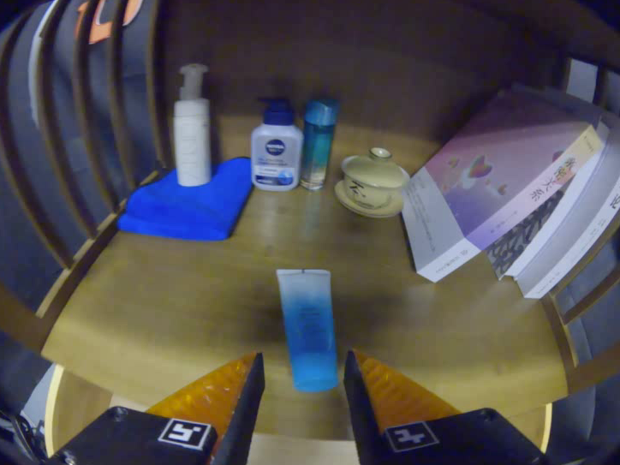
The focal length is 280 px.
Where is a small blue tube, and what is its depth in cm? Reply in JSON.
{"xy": [311, 338], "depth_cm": 17.8}
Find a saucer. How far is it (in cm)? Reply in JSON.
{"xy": [391, 207], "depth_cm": 31.5}
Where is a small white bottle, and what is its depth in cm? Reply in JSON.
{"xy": [277, 137], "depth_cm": 28.4}
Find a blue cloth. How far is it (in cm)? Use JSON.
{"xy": [178, 211], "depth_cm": 26.8}
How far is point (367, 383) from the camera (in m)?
0.102
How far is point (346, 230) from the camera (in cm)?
30.5
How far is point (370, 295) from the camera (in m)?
0.240
